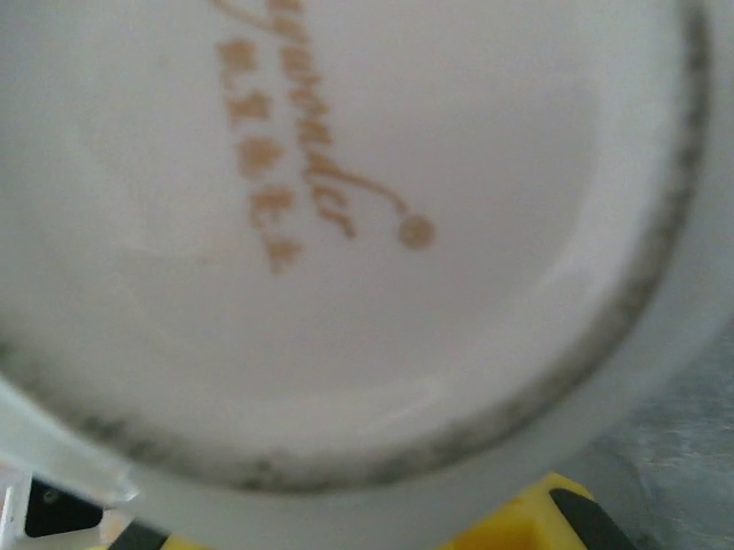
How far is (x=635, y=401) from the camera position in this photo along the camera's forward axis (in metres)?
0.351

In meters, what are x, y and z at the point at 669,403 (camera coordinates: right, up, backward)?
(0.224, -0.100, -0.334)

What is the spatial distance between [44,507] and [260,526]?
0.908ft

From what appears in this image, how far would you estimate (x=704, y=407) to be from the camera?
317 mm

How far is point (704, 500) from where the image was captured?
295 mm

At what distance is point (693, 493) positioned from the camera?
0.987 ft

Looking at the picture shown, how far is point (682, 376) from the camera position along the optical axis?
1.100 feet

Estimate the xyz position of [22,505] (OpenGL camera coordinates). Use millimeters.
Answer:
(-194, -130, -247)

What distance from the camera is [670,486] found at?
311 millimetres

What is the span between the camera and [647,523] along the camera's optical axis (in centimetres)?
31.2

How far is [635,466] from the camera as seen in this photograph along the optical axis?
33.2 centimetres

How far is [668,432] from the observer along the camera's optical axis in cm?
32.6

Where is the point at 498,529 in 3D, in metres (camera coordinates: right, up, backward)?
(0.016, -0.033, -0.057)

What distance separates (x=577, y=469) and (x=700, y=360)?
126mm
